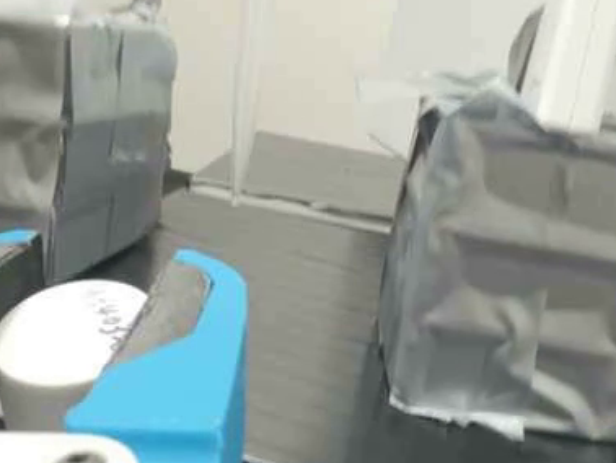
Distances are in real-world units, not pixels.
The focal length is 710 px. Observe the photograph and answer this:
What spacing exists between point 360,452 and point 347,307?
11.6 centimetres

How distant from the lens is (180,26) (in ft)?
3.690

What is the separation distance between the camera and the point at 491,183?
241 mm

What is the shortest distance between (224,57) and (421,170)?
907 millimetres

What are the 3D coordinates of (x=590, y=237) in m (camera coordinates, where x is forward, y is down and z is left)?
(0.245, 0.002, -0.097)

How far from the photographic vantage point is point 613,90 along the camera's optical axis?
322 mm

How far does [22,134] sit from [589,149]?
0.215 m

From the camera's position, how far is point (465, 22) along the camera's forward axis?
414mm

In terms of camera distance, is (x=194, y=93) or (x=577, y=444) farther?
(x=194, y=93)

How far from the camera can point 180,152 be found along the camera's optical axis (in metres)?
1.186

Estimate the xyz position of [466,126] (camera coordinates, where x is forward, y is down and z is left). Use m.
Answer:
(0.235, -0.035, -0.053)

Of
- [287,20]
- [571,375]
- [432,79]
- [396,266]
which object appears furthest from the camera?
[287,20]

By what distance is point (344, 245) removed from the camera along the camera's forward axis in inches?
17.24

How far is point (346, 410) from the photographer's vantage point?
0.858 feet

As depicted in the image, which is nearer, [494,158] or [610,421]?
[494,158]

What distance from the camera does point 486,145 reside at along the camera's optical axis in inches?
9.32

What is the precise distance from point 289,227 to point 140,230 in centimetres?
10.9
